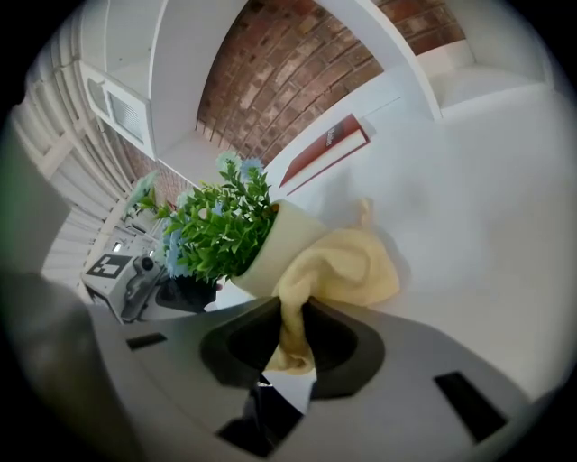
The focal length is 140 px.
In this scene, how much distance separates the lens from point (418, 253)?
89 mm

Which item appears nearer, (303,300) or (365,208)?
(303,300)

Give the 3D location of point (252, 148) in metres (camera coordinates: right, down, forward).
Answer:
(-0.206, -0.423, 0.629)

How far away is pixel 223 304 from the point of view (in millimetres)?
335

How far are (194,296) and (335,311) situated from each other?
0.601ft

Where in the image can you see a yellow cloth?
(343, 263)

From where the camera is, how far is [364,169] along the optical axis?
0.197m

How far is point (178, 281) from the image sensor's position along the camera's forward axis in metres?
0.143

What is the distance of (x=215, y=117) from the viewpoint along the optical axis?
50.7cm

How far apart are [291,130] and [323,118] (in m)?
0.174

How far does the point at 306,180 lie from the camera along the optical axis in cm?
33.7

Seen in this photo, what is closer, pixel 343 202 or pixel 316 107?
pixel 343 202

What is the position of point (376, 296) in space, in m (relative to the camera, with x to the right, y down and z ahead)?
(0.085, 0.067, 0.118)

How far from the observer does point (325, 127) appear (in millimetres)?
383

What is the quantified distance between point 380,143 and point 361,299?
0.252 meters

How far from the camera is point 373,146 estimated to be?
0.679 ft

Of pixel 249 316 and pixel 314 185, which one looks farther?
pixel 314 185

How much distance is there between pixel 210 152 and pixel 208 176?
13.9 cm
